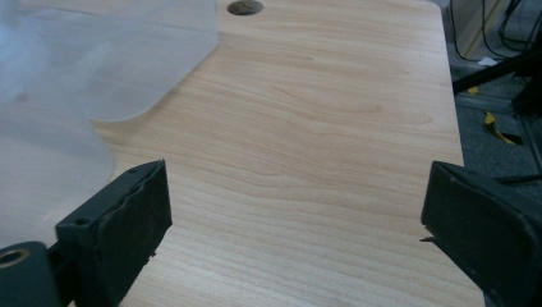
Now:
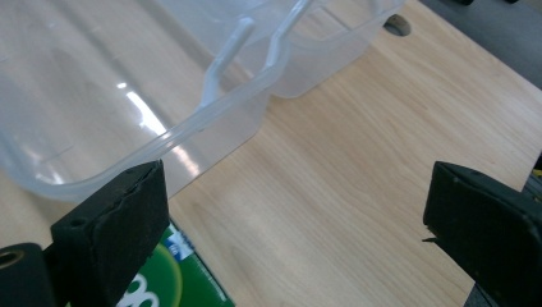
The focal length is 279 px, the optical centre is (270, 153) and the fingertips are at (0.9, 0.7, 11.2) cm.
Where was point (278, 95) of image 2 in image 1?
[111, 120]
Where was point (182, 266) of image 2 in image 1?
out of view
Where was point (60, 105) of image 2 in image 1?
out of view
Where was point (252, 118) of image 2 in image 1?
[96, 161]
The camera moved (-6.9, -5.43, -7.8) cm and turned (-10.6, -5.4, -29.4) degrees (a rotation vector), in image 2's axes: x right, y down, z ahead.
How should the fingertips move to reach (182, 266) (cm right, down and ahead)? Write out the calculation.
In image 1: out of view, so can't triangulate
Depth ≈ 15.1 cm
Right of the camera = (x − centre x) × depth ÷ focal length = (182 − 270) × 15.1 ÷ 279 = -4.8 cm
Down from the camera = (y − centre y) × depth ÷ focal length = (266 − 153) × 15.1 ÷ 279 = 6.1 cm
From the fingertips = (right, down, depth) − fingertips = (-4.8, 6.1, 15.1) − (0.9, 0.7, 11.2) = (-5.7, 5.4, 3.9) cm
Is that point where the fingertips would close? no
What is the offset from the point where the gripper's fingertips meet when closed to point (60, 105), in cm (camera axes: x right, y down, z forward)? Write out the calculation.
In image 1: out of view, so can't triangulate
Depth ≈ 26.7 cm
Right of the camera ≈ -20.3 cm
Down from the camera ≈ -4.6 cm
From the fingertips = (right, down, depth) − fingertips = (-20.3, -4.6, 26.7) − (0.9, 0.7, 11.2) = (-21.2, -5.3, 15.5) cm
Is that point where the fingertips would close? no
